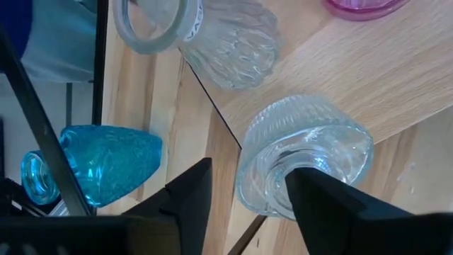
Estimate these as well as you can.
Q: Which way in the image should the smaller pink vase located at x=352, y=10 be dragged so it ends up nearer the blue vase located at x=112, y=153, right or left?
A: Left.
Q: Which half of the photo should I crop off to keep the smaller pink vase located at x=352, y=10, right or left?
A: Left.
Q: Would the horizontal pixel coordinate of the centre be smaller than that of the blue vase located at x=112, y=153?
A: No.
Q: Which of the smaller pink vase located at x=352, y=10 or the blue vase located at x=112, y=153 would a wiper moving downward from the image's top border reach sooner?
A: The smaller pink vase.
